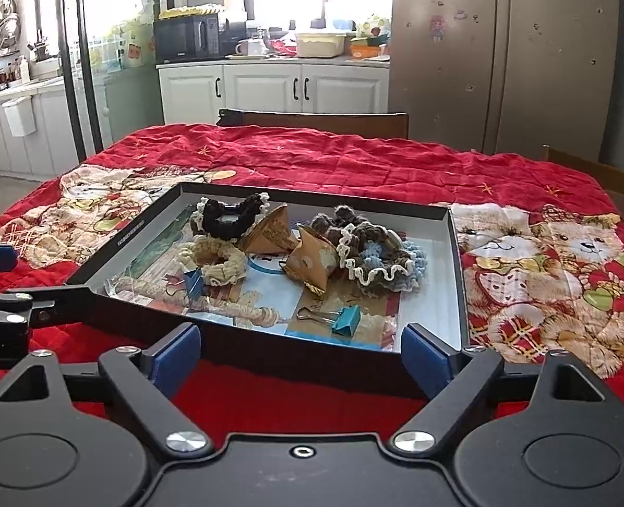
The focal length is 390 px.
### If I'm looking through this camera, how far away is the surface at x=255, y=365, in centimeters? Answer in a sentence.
The range from the camera to the surface at x=255, y=365 is 26.3 centimeters.

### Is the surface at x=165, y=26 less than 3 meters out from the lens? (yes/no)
Yes.

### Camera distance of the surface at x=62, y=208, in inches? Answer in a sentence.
Relative to the camera, the surface at x=62, y=208 sits at a depth of 19.2 inches.

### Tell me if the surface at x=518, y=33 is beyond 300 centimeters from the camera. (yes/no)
No.

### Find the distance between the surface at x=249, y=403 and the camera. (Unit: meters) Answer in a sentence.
In this image, the depth of the surface at x=249, y=403 is roughly 0.247 meters.

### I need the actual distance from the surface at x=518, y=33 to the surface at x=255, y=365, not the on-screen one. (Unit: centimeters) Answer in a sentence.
The surface at x=518, y=33 and the surface at x=255, y=365 sit about 145.0 centimeters from each other.

